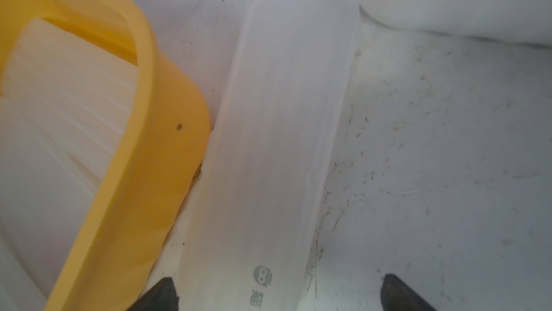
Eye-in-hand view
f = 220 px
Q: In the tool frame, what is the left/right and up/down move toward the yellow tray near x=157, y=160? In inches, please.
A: left by 2.4, up by 1.6
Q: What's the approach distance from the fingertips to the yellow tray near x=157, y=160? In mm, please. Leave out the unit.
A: 35
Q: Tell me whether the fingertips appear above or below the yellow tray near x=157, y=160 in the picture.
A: below
